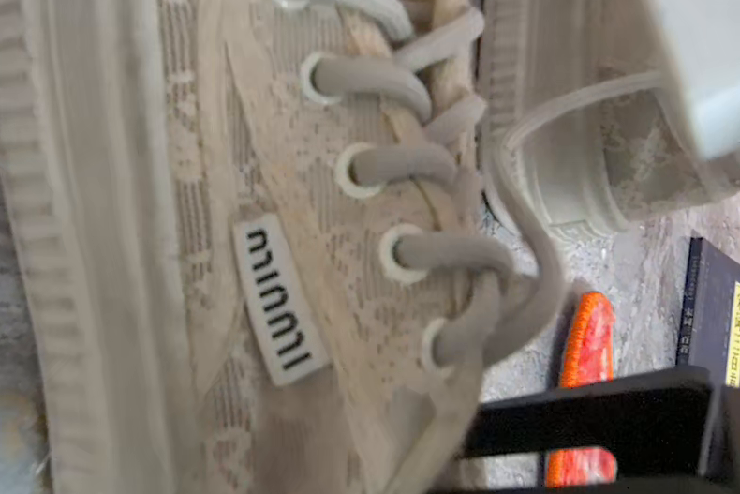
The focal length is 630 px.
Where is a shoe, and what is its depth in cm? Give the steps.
Location: (230, 24)
Edges: (17, 243), (475, 175)
Size in the image = √((475 − 17)² + (243 − 175)²) = 463 px
Actual size ≈ 7.7 cm
Distance from the camera = focal length × actual size / size in the image = 630 × 7.7 / 463 = 10.5 cm
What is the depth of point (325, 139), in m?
0.102
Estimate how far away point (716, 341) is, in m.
0.494
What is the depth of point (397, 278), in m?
0.097
